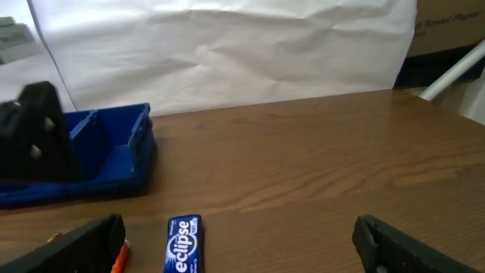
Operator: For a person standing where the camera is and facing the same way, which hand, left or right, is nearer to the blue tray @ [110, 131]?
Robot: left
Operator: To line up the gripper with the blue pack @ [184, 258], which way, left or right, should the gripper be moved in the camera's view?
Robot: left
